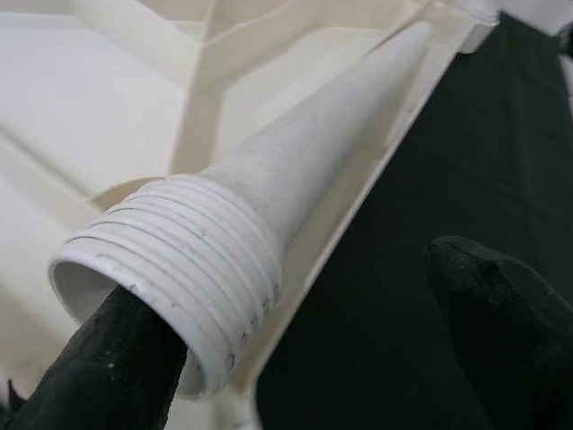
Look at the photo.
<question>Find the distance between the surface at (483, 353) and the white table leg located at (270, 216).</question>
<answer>Just about 0.053 meters.</answer>
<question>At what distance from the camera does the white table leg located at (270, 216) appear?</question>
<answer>Roughly 0.087 meters from the viewpoint.</answer>
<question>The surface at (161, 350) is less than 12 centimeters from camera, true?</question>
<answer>Yes</answer>
